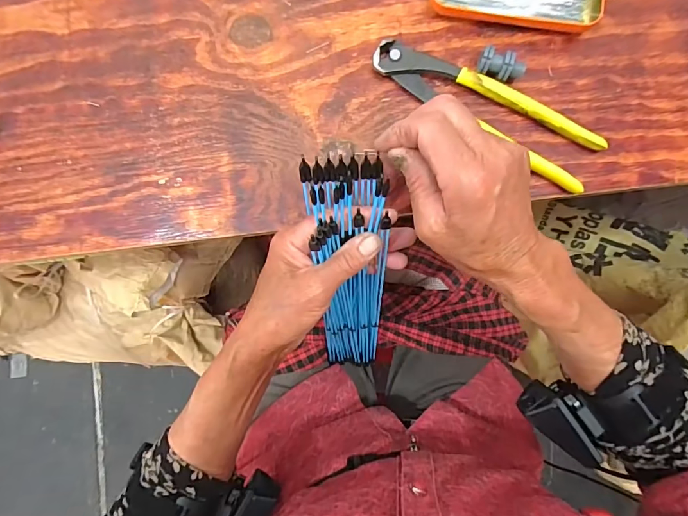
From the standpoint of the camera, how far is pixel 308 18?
0.36 m

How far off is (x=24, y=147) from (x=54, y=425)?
105.2 centimetres

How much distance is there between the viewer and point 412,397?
539mm

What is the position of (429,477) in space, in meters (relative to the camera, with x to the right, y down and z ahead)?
(0.063, 0.161, 0.304)

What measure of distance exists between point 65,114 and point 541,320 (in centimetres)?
42.4

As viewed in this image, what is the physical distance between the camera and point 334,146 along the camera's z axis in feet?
1.13

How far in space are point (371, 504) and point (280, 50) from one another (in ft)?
1.20

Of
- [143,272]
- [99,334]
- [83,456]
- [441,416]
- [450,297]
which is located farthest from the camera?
[83,456]

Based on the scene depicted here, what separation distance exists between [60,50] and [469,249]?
0.39 metres

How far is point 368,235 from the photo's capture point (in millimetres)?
305

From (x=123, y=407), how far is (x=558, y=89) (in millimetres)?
1265

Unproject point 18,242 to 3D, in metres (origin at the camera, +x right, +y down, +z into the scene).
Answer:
(-0.273, -0.014, 0.344)

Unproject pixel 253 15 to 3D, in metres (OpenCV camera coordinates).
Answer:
(-0.081, -0.219, 0.358)

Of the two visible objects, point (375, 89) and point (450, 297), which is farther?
point (450, 297)

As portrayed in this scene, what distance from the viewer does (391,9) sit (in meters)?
0.36

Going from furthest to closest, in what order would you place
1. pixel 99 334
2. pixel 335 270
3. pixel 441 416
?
pixel 99 334
pixel 441 416
pixel 335 270

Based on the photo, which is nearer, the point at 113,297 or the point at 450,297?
the point at 450,297

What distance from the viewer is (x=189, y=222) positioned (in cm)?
34.6

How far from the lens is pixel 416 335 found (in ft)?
1.68

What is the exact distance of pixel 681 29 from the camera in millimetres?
352

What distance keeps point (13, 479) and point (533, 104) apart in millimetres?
1464

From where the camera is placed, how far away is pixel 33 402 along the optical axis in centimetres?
110.8

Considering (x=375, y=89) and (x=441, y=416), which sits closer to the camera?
(x=375, y=89)
